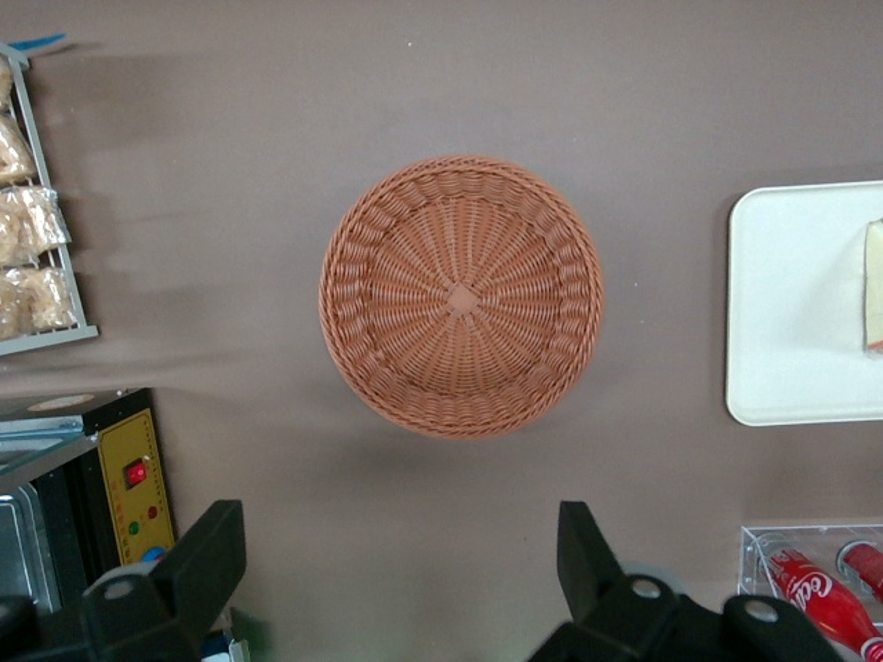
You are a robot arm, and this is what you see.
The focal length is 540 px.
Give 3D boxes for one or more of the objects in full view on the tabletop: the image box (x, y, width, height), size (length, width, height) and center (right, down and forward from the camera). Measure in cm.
round wicker basket: [320, 156, 283, 283]; [28.4, 28.1, 5.6]; [1.9, -3.3, 57.9] cm

